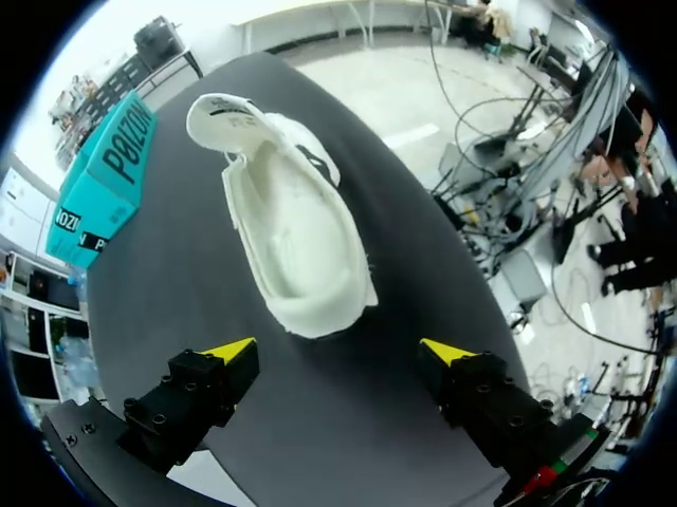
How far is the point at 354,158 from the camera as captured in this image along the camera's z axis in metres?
0.27

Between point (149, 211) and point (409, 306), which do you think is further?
point (149, 211)

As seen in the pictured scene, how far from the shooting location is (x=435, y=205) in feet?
0.80

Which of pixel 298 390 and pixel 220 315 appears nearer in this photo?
pixel 298 390

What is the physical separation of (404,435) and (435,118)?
176.2 centimetres

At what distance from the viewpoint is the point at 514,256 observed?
713 millimetres

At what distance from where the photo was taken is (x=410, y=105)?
1.35 meters

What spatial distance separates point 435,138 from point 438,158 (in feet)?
0.66

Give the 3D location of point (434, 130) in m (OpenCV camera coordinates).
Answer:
(0.649, -0.881, 1.246)

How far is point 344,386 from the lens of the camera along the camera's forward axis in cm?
19.5

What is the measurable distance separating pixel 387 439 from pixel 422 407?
0.05m

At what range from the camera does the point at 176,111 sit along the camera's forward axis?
15.68 inches

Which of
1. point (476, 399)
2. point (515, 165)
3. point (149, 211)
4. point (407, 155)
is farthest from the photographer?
point (407, 155)

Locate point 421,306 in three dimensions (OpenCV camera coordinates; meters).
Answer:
(0.083, 0.048, 0.211)

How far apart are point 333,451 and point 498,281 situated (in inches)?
38.53

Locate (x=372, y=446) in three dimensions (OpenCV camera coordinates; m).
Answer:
(0.035, 0.197, 0.172)

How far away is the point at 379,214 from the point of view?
0.800ft

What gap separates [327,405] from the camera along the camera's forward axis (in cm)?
19.0

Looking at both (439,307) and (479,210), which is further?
(479,210)

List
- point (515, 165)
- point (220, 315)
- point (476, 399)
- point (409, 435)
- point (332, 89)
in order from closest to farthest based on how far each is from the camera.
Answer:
point (476, 399) < point (409, 435) < point (220, 315) < point (515, 165) < point (332, 89)

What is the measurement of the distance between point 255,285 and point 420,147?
134.9cm

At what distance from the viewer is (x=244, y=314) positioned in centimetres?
22.4

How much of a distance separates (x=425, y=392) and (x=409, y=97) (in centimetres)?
192.6
